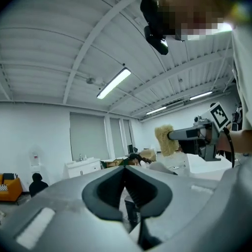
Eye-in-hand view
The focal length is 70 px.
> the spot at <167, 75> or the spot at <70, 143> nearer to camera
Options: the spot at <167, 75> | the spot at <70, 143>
the spot at <167, 75>
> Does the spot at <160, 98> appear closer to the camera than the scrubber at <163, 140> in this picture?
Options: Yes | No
No
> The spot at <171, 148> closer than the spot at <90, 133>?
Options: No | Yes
Yes
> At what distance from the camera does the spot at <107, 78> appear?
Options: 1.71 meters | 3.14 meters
1.71 meters
